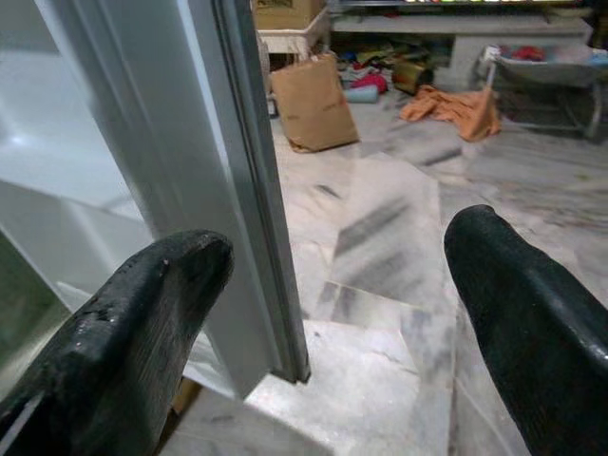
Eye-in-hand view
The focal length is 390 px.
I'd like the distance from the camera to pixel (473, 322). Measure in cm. Roughly 9.1 cm
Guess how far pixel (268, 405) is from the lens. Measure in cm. Roughly 83.7 cm
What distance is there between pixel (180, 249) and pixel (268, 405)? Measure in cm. Roughly 85.0 cm
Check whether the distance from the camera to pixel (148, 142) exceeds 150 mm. Yes
